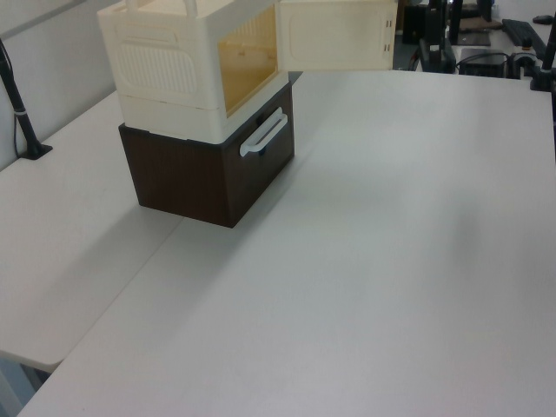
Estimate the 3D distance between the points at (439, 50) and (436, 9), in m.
0.08
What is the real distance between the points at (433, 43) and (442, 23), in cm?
4.3
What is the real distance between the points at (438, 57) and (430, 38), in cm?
4.6
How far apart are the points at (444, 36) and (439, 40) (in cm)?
11.2
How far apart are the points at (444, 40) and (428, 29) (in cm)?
12.3
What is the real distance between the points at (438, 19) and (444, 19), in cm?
4.0
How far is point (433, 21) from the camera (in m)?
0.95
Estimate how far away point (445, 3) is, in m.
0.99
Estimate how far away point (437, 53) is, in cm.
99.1
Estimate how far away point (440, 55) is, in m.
1.00
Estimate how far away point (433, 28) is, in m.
0.95
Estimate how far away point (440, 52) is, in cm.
99.5
